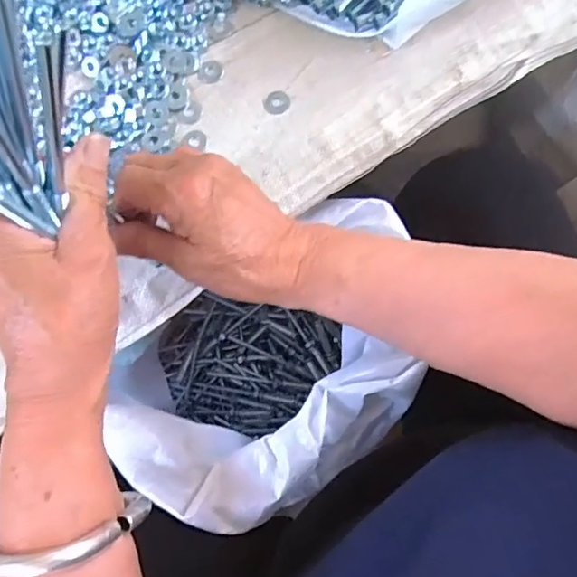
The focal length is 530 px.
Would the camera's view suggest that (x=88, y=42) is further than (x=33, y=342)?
Yes

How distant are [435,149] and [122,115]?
1.694 ft

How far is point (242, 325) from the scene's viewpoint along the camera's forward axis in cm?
73.5

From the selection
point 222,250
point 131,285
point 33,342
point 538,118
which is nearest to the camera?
point 33,342

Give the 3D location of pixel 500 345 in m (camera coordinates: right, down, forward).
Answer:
(0.115, 0.031, 0.287)

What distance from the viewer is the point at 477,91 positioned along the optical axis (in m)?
0.412

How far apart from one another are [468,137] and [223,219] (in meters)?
0.564

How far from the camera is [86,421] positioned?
0.805 feet

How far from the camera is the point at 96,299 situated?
0.242 m

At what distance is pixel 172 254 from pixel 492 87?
0.289m

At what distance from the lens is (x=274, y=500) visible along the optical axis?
42.4cm

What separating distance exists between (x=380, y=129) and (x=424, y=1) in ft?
0.299

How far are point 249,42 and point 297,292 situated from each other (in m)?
0.229

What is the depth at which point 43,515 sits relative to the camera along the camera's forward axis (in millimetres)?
229

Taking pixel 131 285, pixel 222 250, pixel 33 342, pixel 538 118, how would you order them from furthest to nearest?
pixel 538 118, pixel 131 285, pixel 222 250, pixel 33 342

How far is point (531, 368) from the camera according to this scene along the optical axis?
283 millimetres

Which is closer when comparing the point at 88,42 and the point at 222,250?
the point at 222,250

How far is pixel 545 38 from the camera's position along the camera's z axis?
417mm

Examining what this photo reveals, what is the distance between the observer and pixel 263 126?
0.400 metres

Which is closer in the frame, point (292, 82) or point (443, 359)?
point (443, 359)

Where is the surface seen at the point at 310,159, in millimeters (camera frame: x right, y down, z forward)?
(16, -96, 393)

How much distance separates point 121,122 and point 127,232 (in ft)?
0.403

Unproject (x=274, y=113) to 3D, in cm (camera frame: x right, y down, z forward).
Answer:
(-1.1, -13.3, 40.2)
